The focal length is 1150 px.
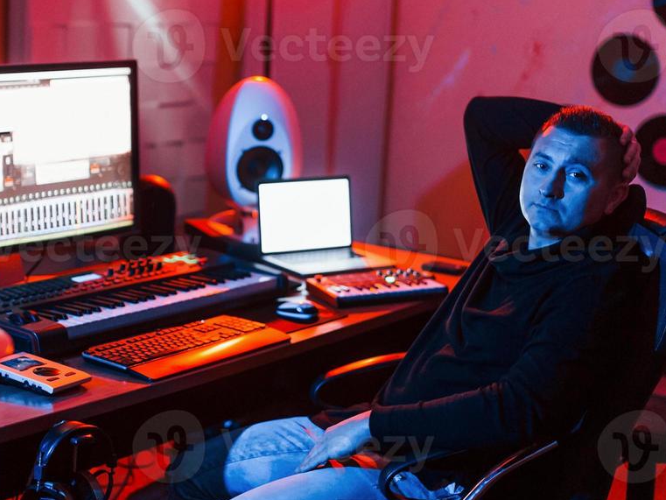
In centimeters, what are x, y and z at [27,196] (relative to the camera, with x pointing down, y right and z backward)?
(-13, -74, -276)

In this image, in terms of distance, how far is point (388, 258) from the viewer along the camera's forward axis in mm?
3419

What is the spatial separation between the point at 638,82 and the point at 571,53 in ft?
0.97

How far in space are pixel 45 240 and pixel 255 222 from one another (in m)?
0.80

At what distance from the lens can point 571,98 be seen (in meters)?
4.84

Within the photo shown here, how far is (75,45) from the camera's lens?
3.90 m

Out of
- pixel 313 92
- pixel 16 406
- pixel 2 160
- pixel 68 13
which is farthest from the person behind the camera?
pixel 313 92

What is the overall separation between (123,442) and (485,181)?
3.46 ft

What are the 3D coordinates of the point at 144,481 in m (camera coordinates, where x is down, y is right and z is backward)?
(0.73, -0.59, -3.59)

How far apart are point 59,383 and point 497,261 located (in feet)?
2.99

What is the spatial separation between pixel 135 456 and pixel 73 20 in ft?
4.87

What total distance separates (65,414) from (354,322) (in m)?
0.91

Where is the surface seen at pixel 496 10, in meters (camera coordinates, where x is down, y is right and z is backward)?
(-1.00, 0.68, -4.92)

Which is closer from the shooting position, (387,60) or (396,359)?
(396,359)

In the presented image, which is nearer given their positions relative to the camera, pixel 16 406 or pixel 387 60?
pixel 16 406

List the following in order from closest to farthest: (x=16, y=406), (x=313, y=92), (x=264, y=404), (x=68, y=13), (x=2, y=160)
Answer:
(x=16, y=406) → (x=2, y=160) → (x=264, y=404) → (x=68, y=13) → (x=313, y=92)

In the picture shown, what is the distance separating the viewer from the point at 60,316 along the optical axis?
2.56 meters

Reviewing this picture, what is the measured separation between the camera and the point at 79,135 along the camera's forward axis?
9.39 ft

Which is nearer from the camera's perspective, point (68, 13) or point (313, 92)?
point (68, 13)

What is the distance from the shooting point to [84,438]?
211 cm

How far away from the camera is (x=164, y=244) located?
10.7ft

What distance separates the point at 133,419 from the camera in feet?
8.90

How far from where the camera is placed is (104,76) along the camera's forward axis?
289 centimetres
